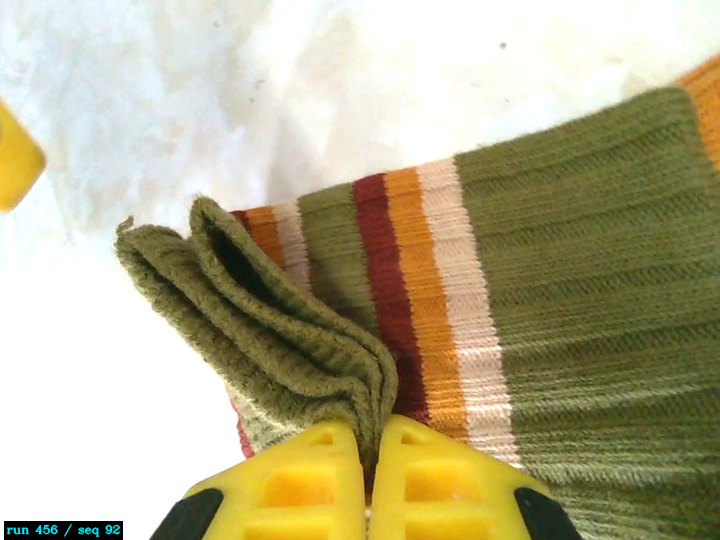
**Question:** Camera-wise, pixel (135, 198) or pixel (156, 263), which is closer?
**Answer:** pixel (156, 263)

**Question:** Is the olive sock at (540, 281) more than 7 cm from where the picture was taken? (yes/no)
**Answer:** yes

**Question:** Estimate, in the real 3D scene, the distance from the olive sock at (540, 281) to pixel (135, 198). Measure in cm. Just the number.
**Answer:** 14.7

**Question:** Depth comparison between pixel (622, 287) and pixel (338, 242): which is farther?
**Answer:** pixel (338, 242)

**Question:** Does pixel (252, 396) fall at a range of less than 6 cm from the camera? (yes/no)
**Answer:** no

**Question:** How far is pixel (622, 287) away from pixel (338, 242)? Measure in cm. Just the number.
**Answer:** 6.9

